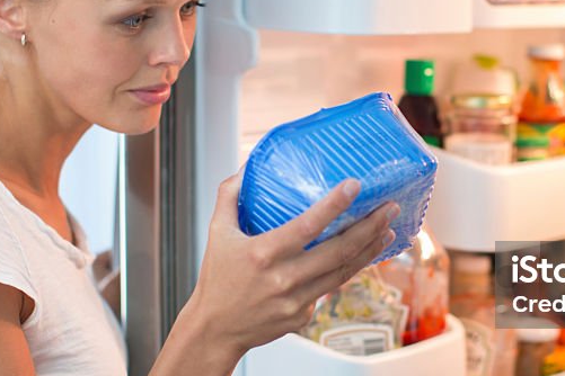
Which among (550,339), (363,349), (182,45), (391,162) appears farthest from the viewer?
(550,339)

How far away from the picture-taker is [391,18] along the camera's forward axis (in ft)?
3.11

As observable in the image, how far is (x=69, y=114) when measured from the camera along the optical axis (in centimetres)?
92

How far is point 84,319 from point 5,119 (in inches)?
7.2

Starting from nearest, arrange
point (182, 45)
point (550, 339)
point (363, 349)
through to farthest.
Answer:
point (182, 45), point (363, 349), point (550, 339)

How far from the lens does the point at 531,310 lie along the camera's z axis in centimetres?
115

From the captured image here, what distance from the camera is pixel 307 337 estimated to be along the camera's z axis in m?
1.03

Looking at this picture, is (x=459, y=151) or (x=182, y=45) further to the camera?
(x=459, y=151)

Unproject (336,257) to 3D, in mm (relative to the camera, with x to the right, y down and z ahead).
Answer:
(34, 44, 664)

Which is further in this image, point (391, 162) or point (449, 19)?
point (449, 19)

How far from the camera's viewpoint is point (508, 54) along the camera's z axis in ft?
4.39

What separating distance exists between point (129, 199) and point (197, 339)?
0.33m

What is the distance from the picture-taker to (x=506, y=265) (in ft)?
3.64

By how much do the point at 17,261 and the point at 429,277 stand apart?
1.42 feet

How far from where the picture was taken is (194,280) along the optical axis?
3.33 feet

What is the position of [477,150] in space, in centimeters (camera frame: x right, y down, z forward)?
(21, -4, 110)

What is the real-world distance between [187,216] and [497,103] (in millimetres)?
365

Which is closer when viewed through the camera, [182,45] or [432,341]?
[182,45]

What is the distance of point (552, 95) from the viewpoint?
1203mm

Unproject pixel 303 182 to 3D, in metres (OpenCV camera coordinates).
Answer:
(0.01, 0.00, 0.67)

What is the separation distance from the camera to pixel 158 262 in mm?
1006

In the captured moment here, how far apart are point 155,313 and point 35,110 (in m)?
0.23
